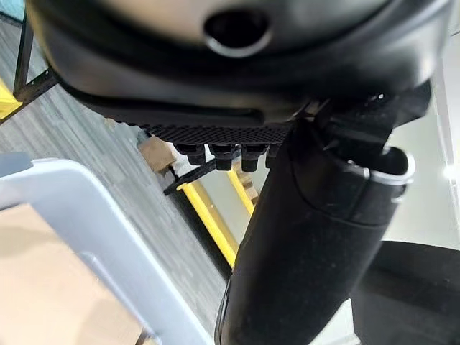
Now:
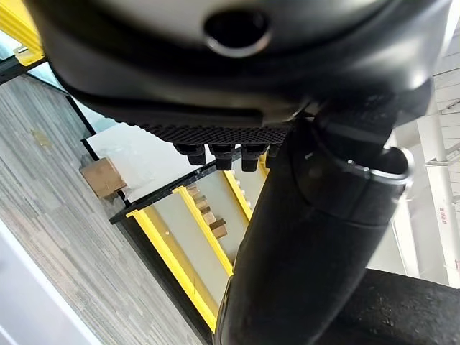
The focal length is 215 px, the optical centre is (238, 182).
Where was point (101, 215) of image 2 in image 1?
[157, 188]
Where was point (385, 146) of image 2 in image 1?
on the gripper
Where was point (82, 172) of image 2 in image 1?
[139, 147]
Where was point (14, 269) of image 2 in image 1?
[108, 230]
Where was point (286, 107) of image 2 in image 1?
on the gripper
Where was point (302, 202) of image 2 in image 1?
on the gripper
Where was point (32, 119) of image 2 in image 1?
hidden
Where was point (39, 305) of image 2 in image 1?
[127, 259]
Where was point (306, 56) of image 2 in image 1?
on the gripper
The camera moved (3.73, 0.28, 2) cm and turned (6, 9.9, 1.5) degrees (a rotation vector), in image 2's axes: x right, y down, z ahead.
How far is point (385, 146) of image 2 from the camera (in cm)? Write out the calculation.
Same point in image 1: it moves with the camera, so can't triangulate
Depth: about 6.2 cm
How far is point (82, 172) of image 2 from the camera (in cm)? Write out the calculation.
Same point in image 1: (139, 147)
Lens distortion: small
Corrected for the turn = (139, 147) rotated by (-6, -9.9, -1.5) degrees = (90, 171)
Shift in x = 90 - 82 = 8 px, too small to triangulate
Depth: about 146.5 cm
